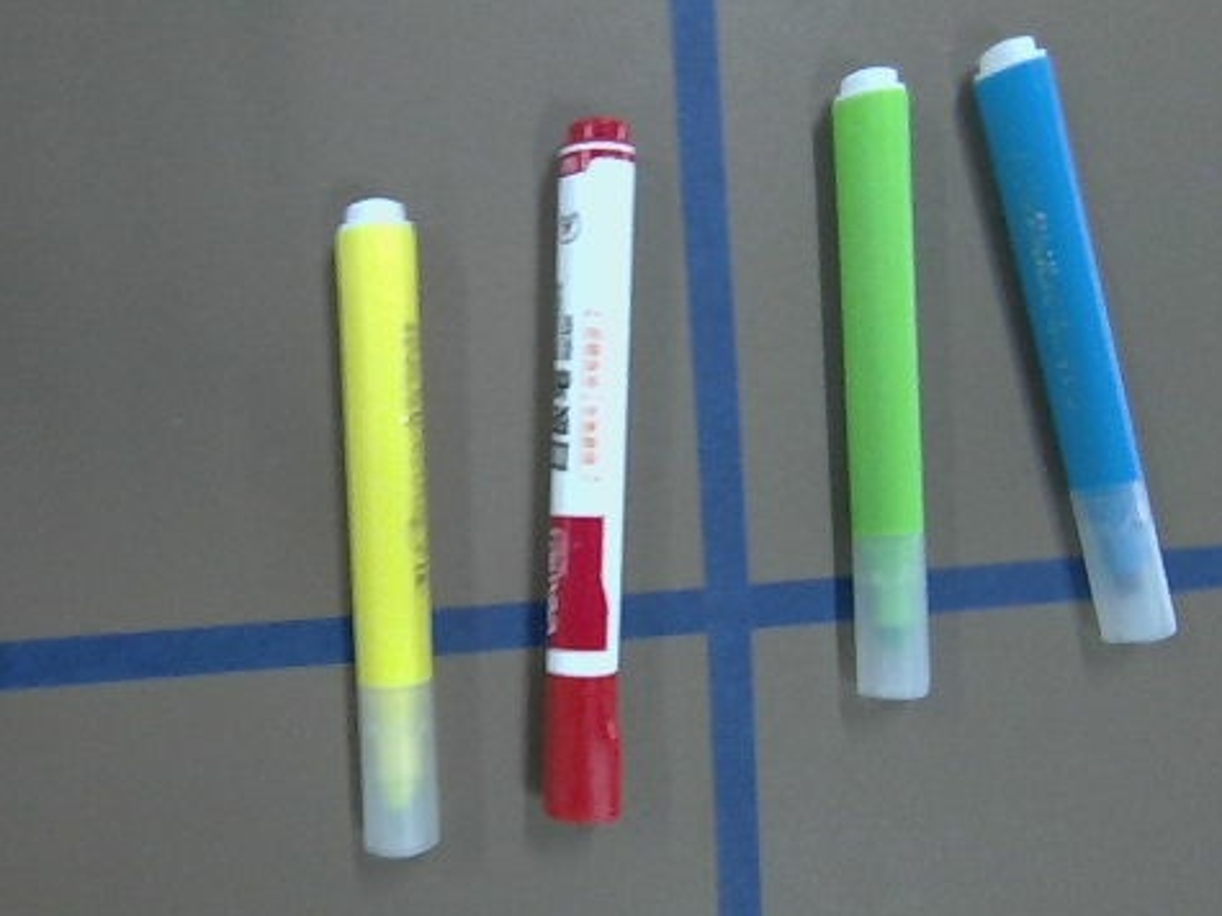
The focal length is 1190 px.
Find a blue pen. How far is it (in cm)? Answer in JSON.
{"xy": [1020, 104], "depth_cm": 25.1}
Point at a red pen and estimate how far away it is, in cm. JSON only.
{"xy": [598, 155], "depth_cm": 23.9}
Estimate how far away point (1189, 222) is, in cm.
27.0
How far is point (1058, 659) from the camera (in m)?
0.274
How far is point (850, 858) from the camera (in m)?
0.272
